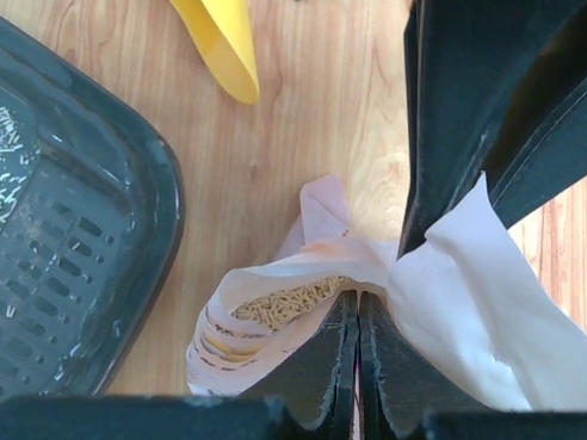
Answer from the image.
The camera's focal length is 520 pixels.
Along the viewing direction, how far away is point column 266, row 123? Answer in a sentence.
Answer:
The camera is separated from point column 266, row 123 by 337 millimetres.
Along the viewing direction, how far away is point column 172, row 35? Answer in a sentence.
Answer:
The camera is separated from point column 172, row 35 by 345 millimetres.
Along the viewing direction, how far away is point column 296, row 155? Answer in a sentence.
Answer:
The camera is separated from point column 296, row 155 by 334 millimetres.
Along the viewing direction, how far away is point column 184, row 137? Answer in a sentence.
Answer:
The camera is separated from point column 184, row 137 by 335 millimetres.
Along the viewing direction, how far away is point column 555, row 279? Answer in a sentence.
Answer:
The camera is separated from point column 555, row 279 by 324 millimetres.
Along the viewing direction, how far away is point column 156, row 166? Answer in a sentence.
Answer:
The camera is separated from point column 156, row 166 by 260 millimetres.
